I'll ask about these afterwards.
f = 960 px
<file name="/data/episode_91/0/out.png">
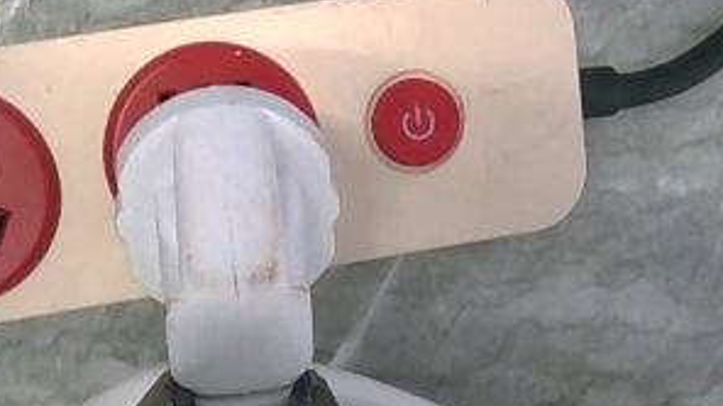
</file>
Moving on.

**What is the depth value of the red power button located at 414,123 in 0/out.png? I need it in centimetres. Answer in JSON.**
{"result_cm": 16.6}

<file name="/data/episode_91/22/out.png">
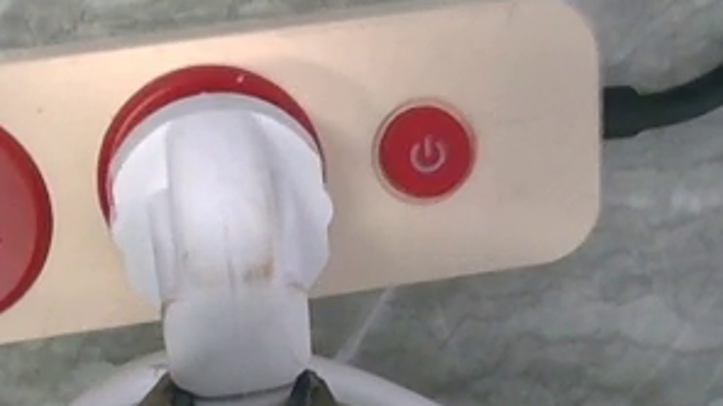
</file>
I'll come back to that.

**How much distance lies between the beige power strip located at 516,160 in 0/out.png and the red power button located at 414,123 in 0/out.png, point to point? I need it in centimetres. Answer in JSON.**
{"result_cm": 2.0}

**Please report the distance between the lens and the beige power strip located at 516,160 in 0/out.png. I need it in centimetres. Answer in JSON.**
{"result_cm": 17.1}

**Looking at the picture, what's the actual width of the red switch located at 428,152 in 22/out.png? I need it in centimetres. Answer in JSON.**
{"result_cm": 1.6}

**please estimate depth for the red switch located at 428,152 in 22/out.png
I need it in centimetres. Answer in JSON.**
{"result_cm": 15.8}

